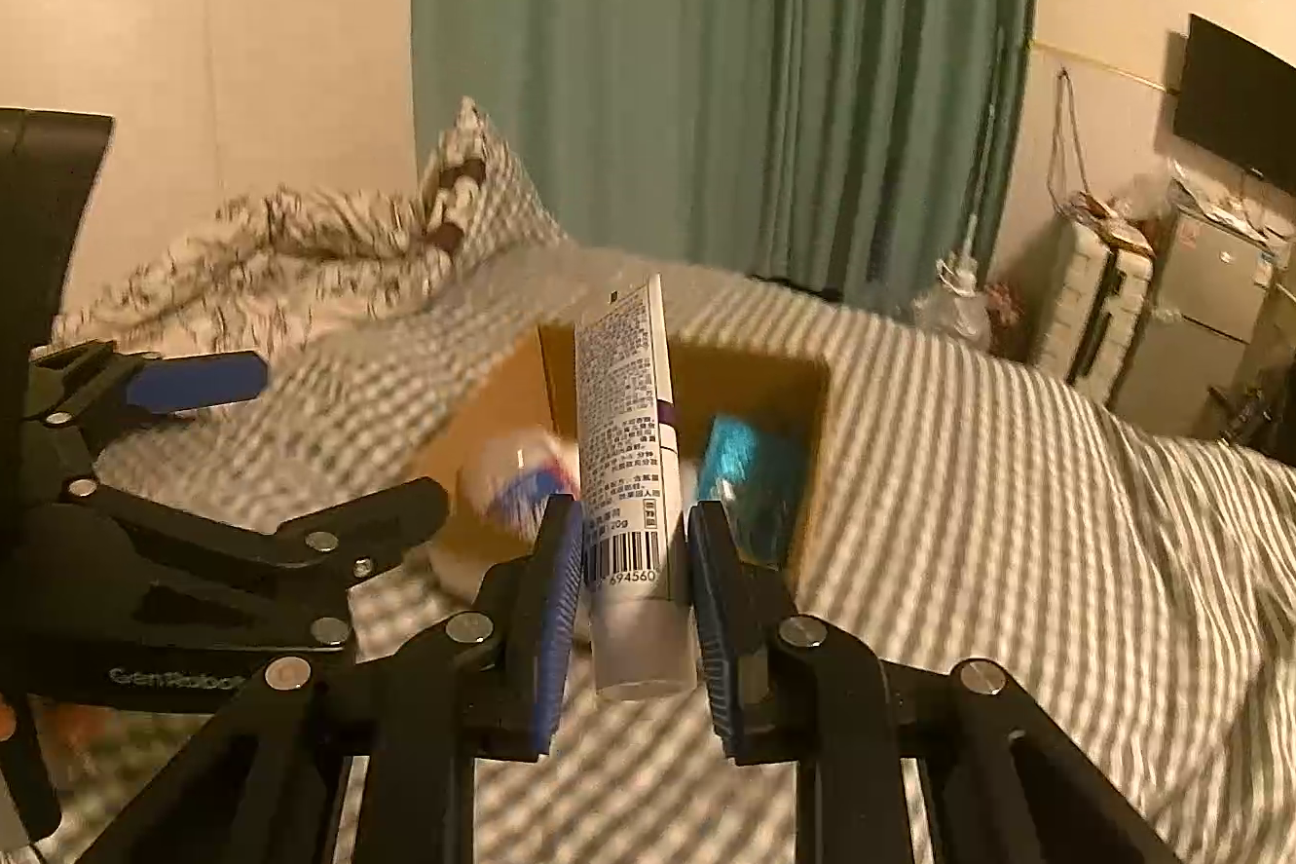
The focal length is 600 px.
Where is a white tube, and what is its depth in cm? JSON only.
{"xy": [632, 499], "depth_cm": 12.3}
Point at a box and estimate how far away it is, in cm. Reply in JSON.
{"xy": [778, 394], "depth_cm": 41.0}
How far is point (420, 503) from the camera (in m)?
0.137
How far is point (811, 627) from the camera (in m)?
0.077
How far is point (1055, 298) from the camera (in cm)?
144.8
